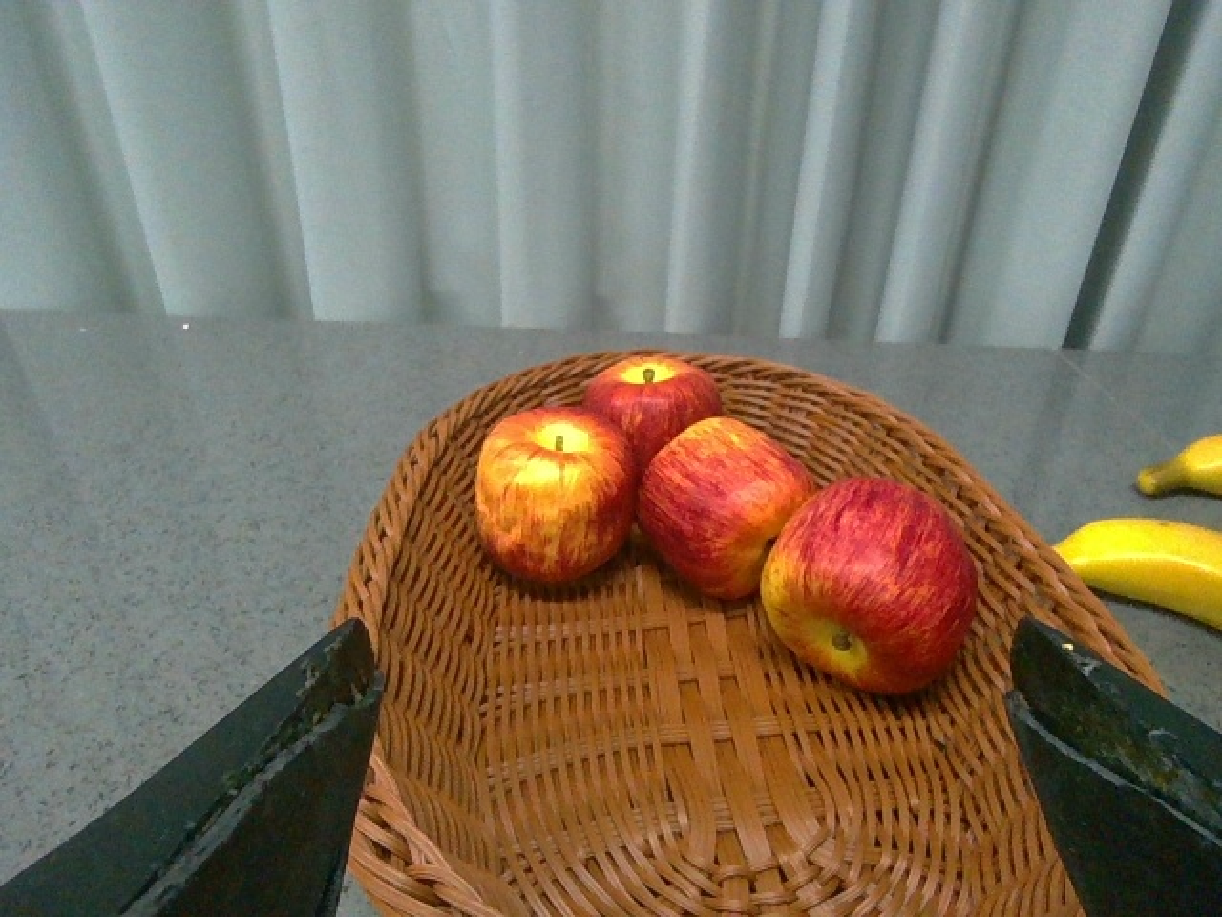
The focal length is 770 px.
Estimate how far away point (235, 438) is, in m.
0.47
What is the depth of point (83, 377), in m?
0.55
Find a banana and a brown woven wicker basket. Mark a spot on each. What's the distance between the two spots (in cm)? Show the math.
Banana: pixel (1159, 562), depth ≈ 33.6 cm
Brown woven wicker basket: pixel (608, 744), depth ≈ 25.4 cm
Difference across the image ≈ 25.1 cm
Depth difference = 33.6 − 25.4 = 8.2 cm
Straight-line distance = √(difference across the image² + depth difference²) = √(25.1² + 8.2²) = 26.4 cm
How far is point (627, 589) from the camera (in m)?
0.33
